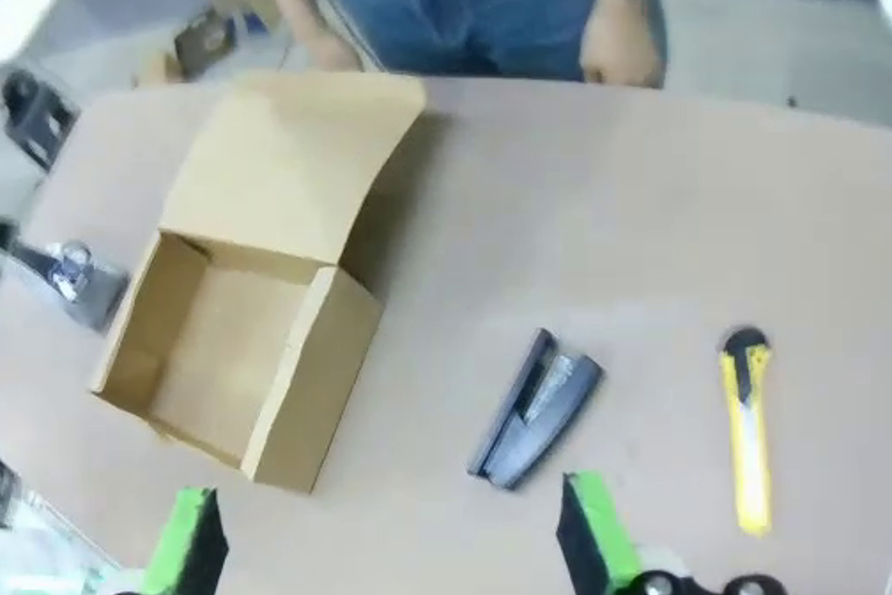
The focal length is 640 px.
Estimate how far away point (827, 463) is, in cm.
34.6
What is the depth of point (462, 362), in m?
0.512
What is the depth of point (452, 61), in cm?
71.2
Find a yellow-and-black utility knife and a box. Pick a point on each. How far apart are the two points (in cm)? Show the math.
Yellow-and-black utility knife: pixel (744, 353), depth ≈ 39.4 cm
Box: pixel (241, 335), depth ≈ 63.8 cm
Offset in the image plane ≈ 38.9 cm
Depth offset = 63.8 − 39.4 = 24.4 cm
Total distance = √(offset in the image plane² + depth offset²) = √(38.9² + 24.4²) = 45.9 cm
